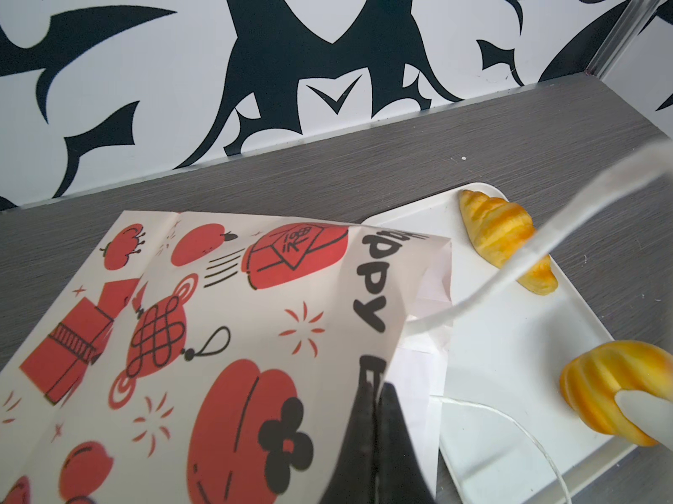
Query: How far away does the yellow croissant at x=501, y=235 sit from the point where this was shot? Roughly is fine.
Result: The camera is 12 in from the yellow croissant at x=501, y=235.
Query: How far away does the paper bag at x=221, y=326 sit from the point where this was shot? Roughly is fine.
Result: The camera is 6 in from the paper bag at x=221, y=326.
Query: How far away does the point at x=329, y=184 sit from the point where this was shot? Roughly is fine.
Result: The camera is 16 in from the point at x=329, y=184.
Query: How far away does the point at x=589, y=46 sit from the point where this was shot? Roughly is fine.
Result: The camera is 19 in from the point at x=589, y=46.
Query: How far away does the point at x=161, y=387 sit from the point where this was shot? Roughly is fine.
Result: The camera is 6 in from the point at x=161, y=387.
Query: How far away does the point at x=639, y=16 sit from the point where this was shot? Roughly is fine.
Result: The camera is 17 in from the point at x=639, y=16.
